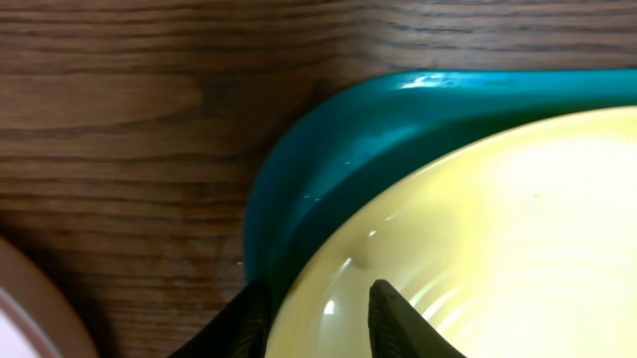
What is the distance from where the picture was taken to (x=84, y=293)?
12.4 cm

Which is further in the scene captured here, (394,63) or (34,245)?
(34,245)

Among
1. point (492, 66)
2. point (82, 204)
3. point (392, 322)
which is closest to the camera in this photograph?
point (392, 322)

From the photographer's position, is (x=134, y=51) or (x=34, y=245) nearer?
(x=134, y=51)

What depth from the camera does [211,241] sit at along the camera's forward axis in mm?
114

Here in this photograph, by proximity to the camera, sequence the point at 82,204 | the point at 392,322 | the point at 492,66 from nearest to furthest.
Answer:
the point at 392,322 < the point at 492,66 < the point at 82,204

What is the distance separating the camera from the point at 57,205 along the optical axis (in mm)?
114

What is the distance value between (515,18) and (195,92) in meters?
0.10

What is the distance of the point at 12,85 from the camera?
102mm

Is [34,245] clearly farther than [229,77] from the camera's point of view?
Yes

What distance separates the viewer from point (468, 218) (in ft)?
0.34

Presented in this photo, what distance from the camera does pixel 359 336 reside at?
0.12m

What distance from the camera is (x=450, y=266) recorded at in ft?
0.36

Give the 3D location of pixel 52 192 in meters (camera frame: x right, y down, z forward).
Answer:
(-0.094, 0.004, 0.112)

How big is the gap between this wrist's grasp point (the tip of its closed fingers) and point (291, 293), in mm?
16

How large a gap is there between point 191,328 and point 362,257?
0.247ft

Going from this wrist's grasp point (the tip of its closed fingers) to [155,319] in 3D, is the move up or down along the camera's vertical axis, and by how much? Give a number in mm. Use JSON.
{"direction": "down", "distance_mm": 22}

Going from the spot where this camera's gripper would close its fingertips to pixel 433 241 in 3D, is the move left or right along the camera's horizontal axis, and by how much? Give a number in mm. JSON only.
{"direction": "right", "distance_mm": 38}

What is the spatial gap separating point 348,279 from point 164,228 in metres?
0.07

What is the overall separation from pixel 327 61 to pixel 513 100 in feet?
0.18

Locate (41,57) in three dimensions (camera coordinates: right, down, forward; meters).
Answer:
(-0.086, -0.038, 0.099)

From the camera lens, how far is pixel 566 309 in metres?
0.11

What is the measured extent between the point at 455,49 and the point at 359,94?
0.097ft

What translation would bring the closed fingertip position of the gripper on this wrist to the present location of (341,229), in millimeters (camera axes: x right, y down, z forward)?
(8, -18, 9)

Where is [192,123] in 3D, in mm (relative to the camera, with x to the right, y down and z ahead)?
(-41, -18, 102)

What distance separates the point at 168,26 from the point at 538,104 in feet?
0.36

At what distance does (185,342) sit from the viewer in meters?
0.13
